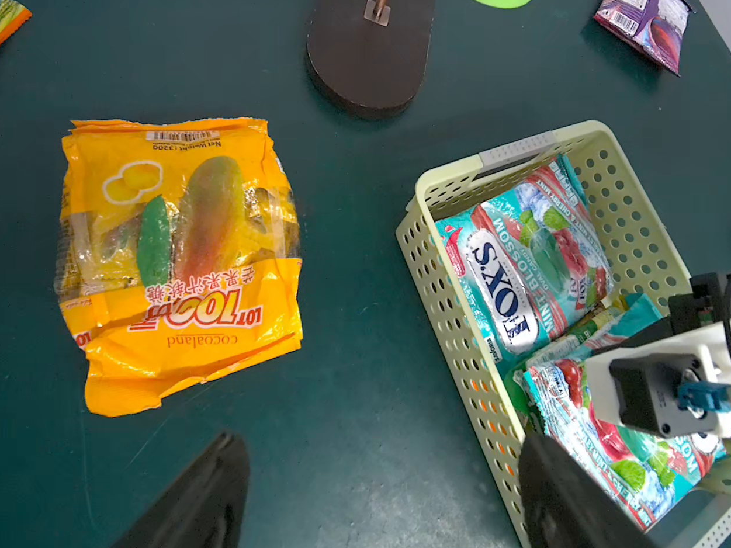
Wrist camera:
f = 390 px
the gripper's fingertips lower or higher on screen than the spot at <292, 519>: higher
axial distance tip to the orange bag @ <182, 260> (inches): 6.3
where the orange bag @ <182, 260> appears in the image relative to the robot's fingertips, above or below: above
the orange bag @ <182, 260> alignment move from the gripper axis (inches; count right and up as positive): [-5.2, -1.6]
